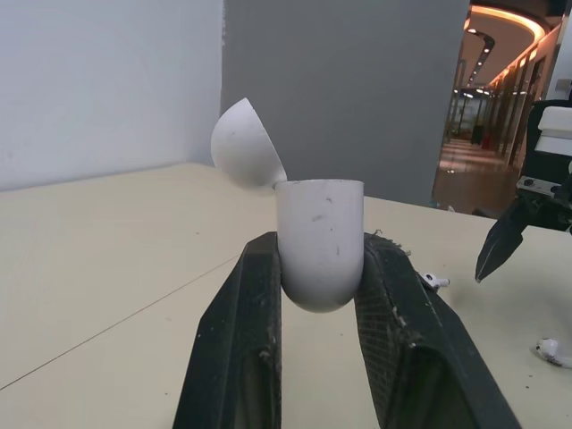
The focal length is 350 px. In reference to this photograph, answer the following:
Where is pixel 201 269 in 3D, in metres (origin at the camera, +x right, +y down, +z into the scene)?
(-0.082, 0.051, 0.338)

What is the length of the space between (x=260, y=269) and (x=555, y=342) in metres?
0.28

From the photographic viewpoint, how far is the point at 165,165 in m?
0.79

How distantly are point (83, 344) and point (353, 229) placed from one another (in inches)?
8.72

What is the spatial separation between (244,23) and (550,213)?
753 millimetres

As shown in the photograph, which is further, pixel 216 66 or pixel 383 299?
pixel 216 66

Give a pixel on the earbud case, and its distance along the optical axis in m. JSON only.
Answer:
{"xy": [319, 240], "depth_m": 0.078}

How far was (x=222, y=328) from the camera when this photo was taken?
6.4 centimetres

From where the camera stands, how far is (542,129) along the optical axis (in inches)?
8.76

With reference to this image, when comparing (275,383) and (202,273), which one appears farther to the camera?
(202,273)

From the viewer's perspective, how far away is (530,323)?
0.28 m

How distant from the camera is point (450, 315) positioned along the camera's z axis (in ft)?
0.21

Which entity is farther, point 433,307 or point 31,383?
point 31,383

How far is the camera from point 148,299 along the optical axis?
281 mm

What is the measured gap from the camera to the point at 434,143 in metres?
0.76

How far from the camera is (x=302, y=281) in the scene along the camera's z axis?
0.263ft

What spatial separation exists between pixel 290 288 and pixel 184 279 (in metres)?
0.25

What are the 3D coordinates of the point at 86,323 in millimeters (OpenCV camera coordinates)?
(-141, 76, 246)
